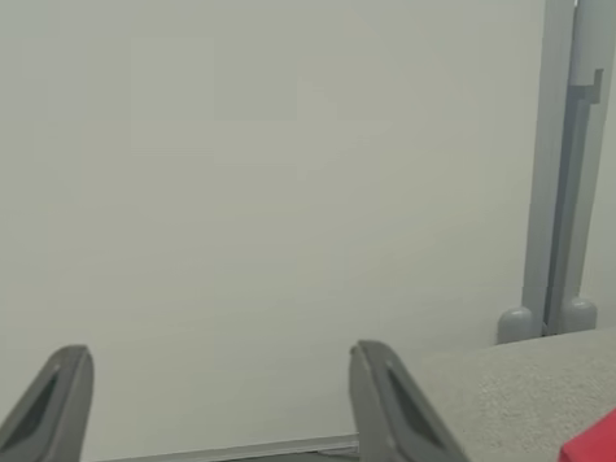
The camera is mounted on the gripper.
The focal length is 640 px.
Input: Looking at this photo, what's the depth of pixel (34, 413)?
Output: about 0.086 metres
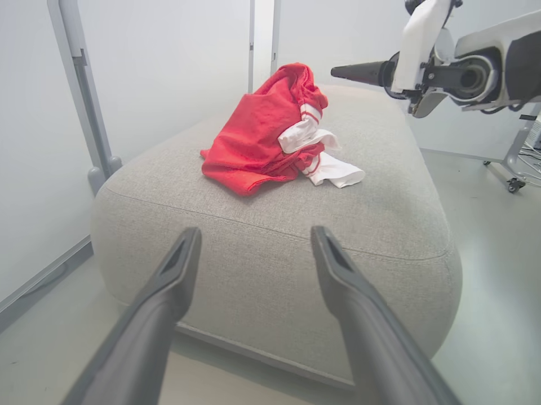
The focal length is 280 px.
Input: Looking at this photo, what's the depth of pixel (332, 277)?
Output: about 0.081 metres
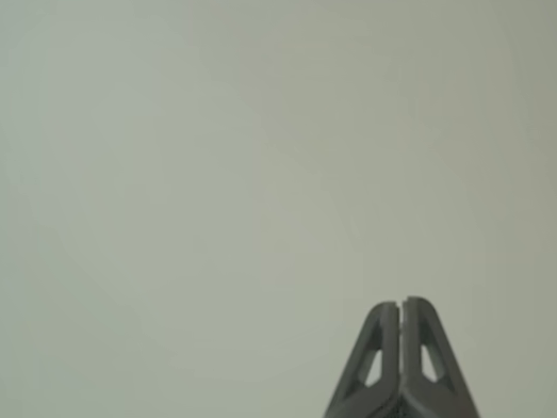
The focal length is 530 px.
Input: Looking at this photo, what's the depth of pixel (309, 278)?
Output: about 0.810 metres
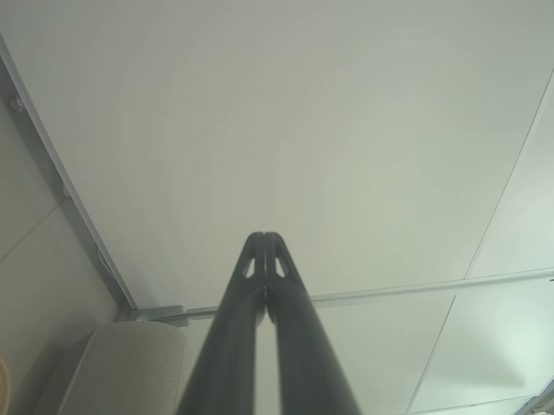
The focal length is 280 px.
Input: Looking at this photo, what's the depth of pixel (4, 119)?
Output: about 0.608 metres
